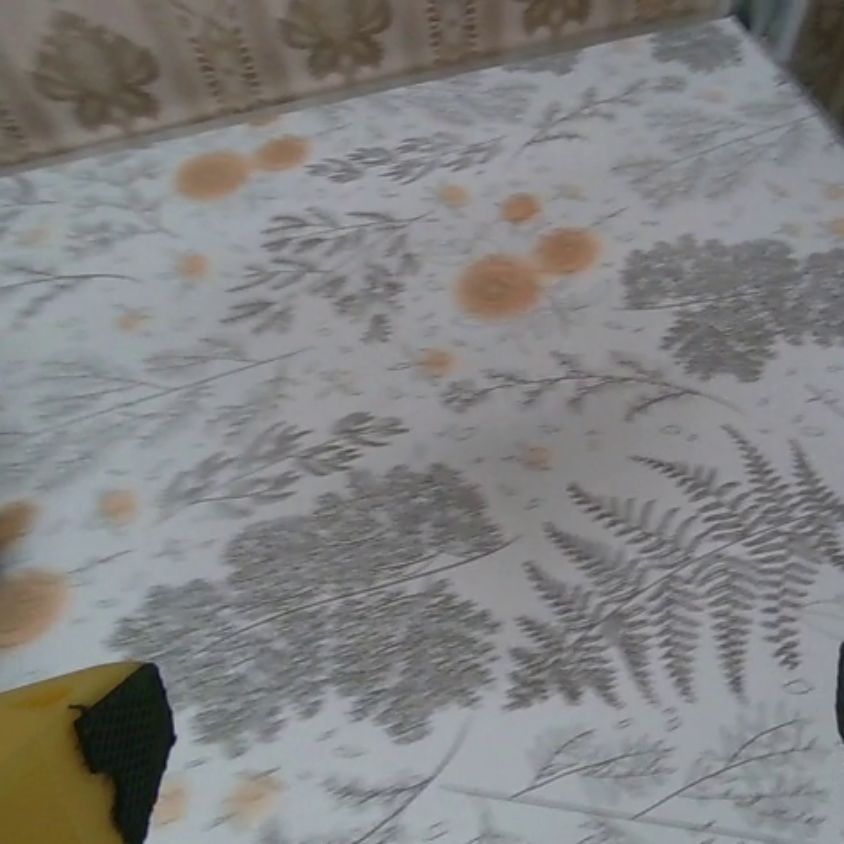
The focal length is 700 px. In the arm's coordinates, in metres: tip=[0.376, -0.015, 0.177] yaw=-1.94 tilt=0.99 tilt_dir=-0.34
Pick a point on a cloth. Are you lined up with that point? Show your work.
Cloth: pixel (504, 714)
Going straight down, the gripper lands at: (527, 788)
Gap right in the image ≈ -0.007 m
Gap up in the image ≈ 0.023 m
Image right, in the arm's axes = (cos(yaw), sin(yaw)) = (cos(-1.94), sin(-1.94)) = (-0.361, -0.933)
Image up, in the arm's axes = (-sin(yaw), cos(yaw)) = (0.933, -0.361)
Move = gap right · image right + gap up · image up = -0.007 · (-0.361, -0.933) + 0.023 · (0.933, -0.361) = (0.024, -0.002) m
Target = tip + move = (0.376, -0.015) + (0.024, -0.002) = (0.400, -0.017) m
Distance to move = √(0.024² + (-0.002)²) = 0.024 m
Lined up (within 0.02 m)? 0.024 ≥ 0.02, so no
